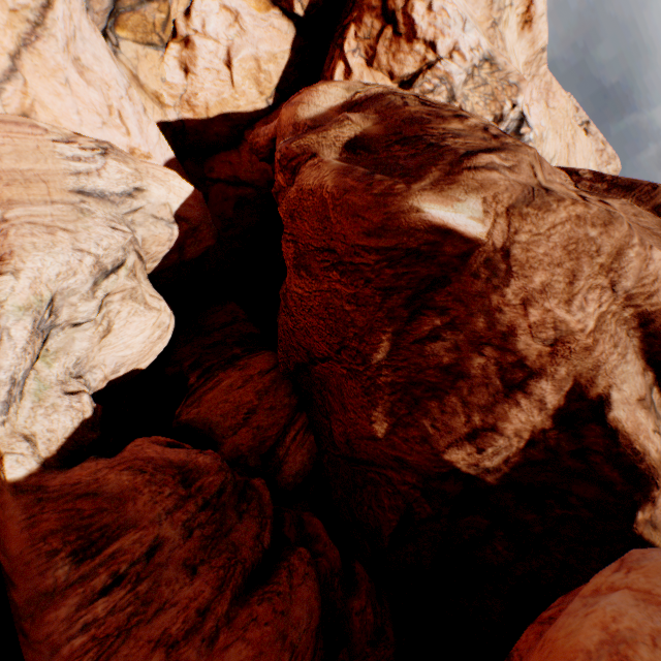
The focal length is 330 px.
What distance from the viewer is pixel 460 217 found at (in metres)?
7.50

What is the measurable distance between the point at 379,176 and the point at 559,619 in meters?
9.55

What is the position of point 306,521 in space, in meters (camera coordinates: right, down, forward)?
(-0.80, 6.32, 10.95)

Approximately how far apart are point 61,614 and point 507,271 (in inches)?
396

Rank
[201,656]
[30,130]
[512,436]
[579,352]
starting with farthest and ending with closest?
[30,130], [512,436], [579,352], [201,656]

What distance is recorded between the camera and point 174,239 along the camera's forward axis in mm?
11484

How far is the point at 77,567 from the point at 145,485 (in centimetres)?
143

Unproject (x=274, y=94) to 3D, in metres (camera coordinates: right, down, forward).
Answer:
(-4.16, -17.46, 24.45)

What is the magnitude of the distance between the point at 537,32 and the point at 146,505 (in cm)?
4666

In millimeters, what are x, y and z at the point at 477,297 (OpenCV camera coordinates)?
(3333, -737, 7484)

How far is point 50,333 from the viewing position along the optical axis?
25.2 ft

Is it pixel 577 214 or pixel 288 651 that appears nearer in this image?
pixel 288 651

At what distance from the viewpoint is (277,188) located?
40.2ft

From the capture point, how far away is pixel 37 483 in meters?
5.83

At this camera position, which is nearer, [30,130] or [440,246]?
[440,246]

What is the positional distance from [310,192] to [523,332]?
686 cm

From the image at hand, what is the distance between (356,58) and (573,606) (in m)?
27.9

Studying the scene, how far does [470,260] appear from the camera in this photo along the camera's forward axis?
7516 millimetres

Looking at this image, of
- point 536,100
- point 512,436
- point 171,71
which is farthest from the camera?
point 536,100

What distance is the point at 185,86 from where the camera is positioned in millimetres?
21562

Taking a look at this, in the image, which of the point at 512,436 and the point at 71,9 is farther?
the point at 71,9

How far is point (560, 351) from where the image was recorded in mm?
7309

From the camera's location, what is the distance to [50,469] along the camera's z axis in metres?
6.30
